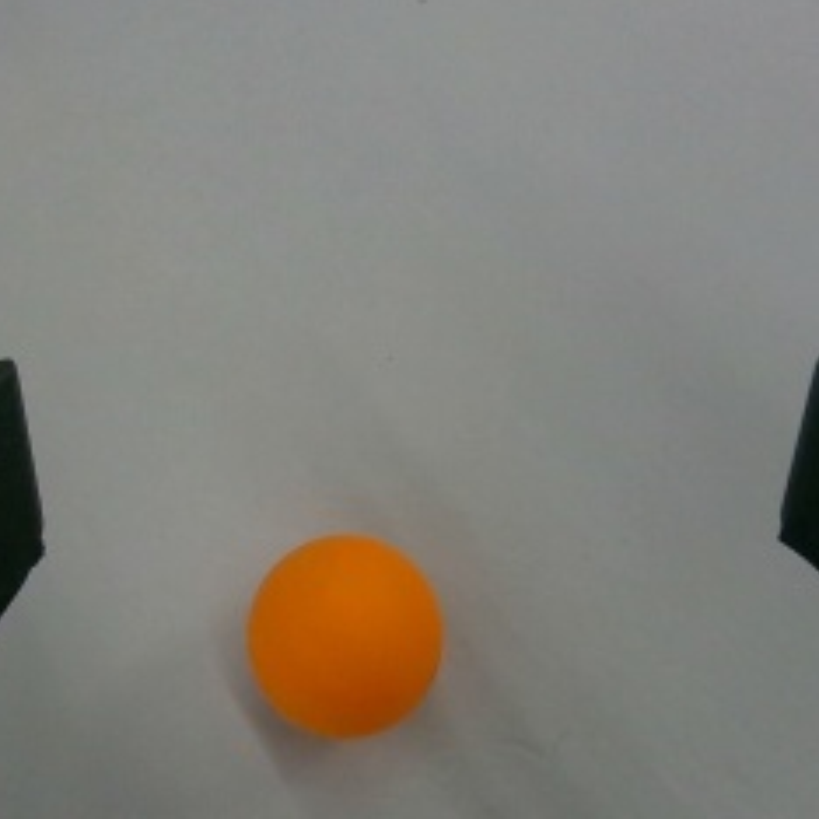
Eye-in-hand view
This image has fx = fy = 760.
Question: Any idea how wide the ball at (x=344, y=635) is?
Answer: Approx. 3.8 cm.

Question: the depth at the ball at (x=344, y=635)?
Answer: Approx. 14.5 cm.

